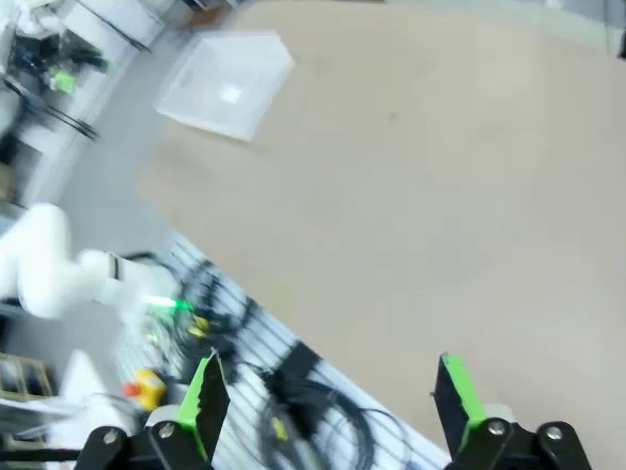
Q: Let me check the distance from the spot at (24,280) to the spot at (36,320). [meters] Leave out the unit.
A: 3.303
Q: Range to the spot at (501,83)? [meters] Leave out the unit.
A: 0.488
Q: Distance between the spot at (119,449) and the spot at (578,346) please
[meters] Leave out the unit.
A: 0.436
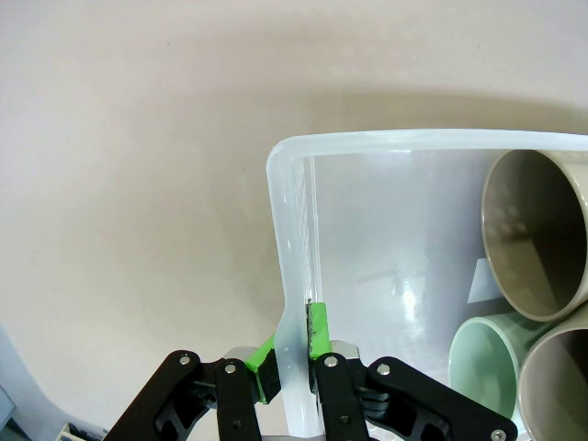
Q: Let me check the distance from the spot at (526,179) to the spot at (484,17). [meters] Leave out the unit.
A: 0.104
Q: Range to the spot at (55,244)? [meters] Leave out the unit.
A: 0.237
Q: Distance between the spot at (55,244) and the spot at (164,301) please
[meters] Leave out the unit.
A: 0.114
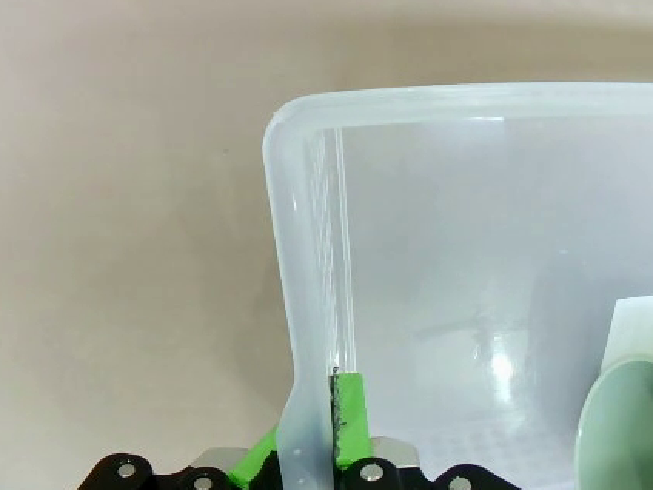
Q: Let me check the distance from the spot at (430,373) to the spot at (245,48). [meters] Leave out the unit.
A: 0.146
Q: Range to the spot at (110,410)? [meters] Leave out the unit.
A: 0.251
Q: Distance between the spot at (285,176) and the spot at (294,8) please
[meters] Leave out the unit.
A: 0.087
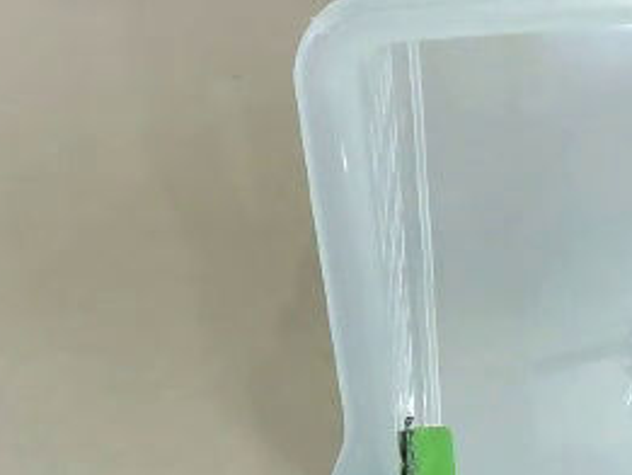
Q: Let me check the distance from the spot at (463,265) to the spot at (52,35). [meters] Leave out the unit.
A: 0.112
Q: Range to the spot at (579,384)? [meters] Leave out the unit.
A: 0.214
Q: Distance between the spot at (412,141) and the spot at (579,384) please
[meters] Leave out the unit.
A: 0.078
